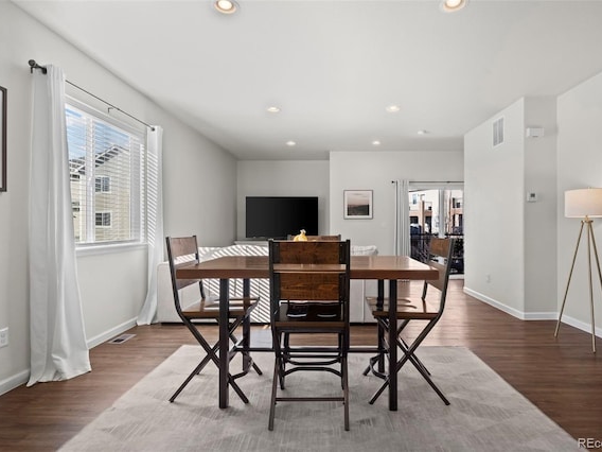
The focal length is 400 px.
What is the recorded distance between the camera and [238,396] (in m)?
2.44

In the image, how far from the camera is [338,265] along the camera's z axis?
219 centimetres

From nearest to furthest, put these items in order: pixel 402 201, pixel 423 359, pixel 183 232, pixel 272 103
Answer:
1. pixel 423 359
2. pixel 272 103
3. pixel 183 232
4. pixel 402 201

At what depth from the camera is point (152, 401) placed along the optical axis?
2421 mm

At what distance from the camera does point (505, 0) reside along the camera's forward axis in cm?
256

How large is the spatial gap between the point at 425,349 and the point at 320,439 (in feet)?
5.88

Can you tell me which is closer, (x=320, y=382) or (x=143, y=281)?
(x=320, y=382)

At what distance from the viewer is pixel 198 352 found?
3374 millimetres

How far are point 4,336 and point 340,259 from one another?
2.22 metres

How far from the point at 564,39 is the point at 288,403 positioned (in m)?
3.39

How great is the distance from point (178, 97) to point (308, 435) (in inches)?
152

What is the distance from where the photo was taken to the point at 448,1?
2.56 m

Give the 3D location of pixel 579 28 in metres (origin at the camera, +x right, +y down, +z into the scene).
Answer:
(2.06, -1.46, 2.92)

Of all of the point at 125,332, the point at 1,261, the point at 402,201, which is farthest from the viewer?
the point at 402,201

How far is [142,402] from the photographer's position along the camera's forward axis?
240 cm

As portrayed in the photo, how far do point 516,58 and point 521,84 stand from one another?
79 centimetres

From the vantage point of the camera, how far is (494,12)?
269 centimetres

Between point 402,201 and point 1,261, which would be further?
point 402,201

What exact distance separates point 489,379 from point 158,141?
13.5ft

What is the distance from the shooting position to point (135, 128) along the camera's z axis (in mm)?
4350

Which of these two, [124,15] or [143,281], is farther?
[143,281]

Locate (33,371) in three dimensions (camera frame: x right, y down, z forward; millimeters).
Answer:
(-1821, 992, 2749)

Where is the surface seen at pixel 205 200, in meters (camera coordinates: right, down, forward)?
(-1.62, -0.44, 6.80)
